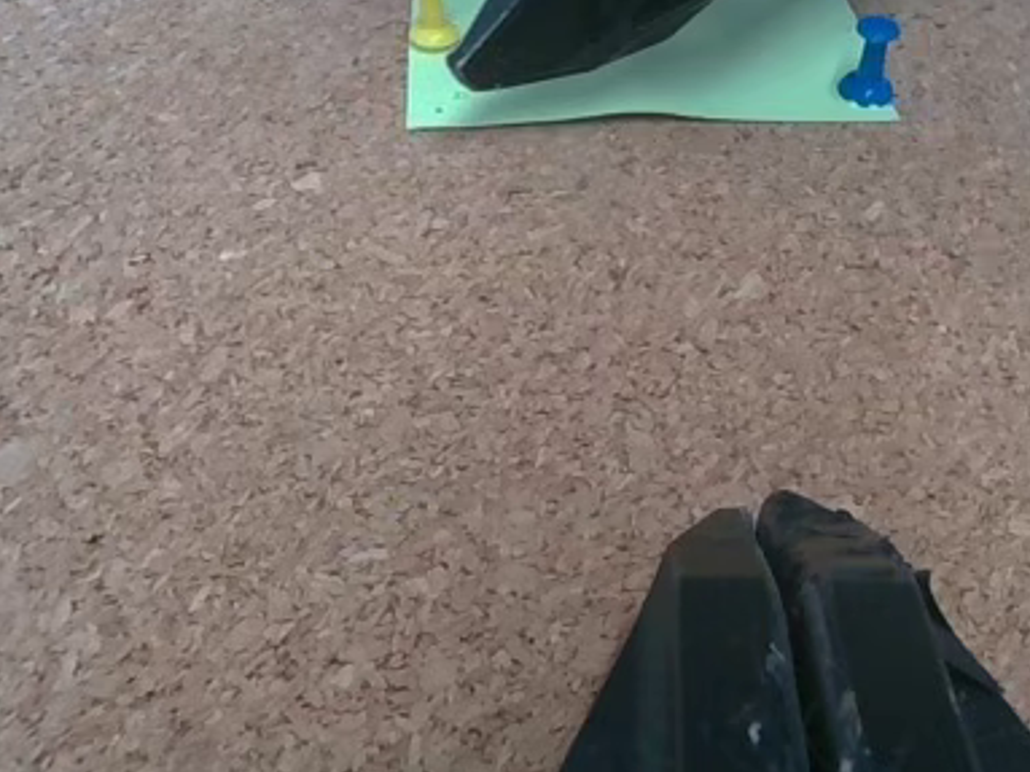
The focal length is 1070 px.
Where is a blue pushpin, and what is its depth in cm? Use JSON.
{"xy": [872, 60], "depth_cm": 16.0}
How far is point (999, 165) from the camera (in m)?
0.16
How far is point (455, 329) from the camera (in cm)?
12.5
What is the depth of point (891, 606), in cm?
7.7
